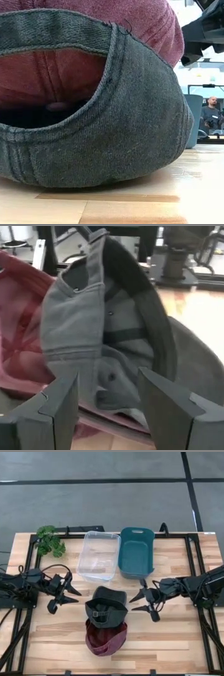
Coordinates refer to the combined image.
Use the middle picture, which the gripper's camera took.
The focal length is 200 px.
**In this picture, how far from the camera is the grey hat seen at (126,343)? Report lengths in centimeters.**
approx. 27.9cm

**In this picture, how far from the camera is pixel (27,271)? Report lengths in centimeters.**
approx. 26.8cm

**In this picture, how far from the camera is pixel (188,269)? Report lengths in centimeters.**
approx. 57.9cm

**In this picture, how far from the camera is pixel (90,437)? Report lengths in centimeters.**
approx. 24.2cm

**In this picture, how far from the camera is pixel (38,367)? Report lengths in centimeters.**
approx. 24.7cm

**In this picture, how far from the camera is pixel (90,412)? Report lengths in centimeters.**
approx. 19.0cm

